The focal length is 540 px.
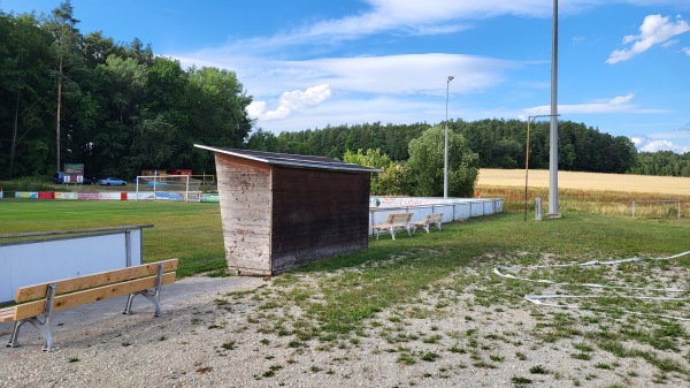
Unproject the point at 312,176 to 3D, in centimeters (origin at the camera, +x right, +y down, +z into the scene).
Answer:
(-74, -39, 1214)

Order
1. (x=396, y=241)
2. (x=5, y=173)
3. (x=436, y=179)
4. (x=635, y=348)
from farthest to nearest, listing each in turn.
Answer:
1. (x=5, y=173)
2. (x=436, y=179)
3. (x=396, y=241)
4. (x=635, y=348)

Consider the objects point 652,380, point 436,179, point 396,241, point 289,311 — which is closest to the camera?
point 652,380

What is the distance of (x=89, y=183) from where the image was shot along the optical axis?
224 ft

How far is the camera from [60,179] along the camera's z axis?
62594 millimetres

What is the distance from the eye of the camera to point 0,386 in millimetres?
4883

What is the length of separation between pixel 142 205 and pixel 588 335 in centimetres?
3870

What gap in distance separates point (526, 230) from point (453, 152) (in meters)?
33.6

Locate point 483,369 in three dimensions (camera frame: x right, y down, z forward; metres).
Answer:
(1.38, 1.74, 5.39)

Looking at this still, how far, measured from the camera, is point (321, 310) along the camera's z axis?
7.79 m

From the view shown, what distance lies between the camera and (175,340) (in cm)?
636

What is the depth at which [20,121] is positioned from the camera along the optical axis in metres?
67.1

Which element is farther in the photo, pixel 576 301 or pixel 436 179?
pixel 436 179

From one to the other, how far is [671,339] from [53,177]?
235 feet

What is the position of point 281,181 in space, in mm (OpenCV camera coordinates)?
(-1303, -258, 11047)

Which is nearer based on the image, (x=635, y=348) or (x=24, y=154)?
(x=635, y=348)

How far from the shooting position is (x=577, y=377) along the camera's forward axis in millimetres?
5191

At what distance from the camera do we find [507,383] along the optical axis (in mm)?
5008

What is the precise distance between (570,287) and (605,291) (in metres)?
0.60

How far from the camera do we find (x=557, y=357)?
5777 millimetres

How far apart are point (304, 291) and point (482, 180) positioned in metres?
71.5

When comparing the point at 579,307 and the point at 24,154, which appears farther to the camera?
the point at 24,154

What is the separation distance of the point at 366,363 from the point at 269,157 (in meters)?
6.51
